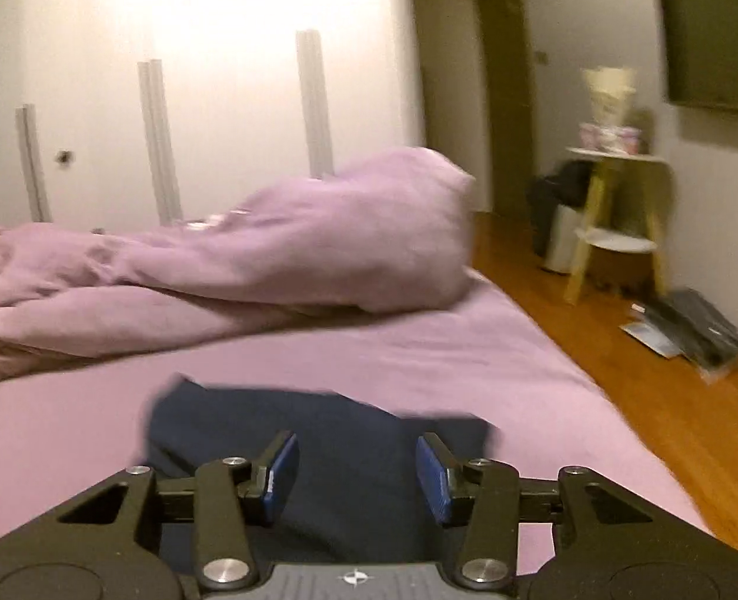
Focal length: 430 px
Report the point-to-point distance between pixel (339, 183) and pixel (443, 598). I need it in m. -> 0.76 meters.
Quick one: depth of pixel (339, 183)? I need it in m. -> 0.77 meters.
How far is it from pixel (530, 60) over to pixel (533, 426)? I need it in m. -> 3.04 meters.
